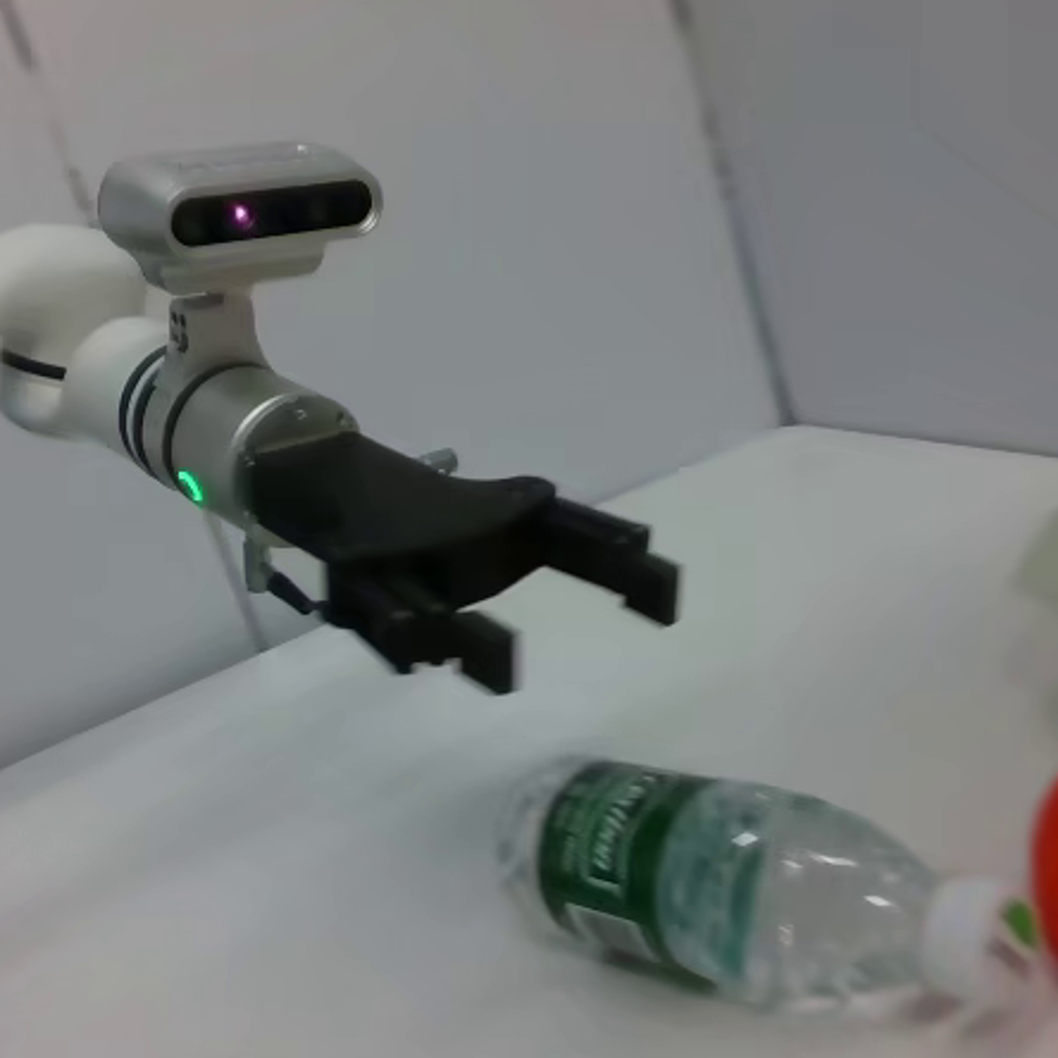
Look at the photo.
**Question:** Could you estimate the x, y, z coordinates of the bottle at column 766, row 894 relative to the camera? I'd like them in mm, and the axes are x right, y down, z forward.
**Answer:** (83, 96, 402)

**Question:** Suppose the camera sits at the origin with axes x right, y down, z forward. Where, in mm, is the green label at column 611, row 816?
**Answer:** (45, 83, 447)

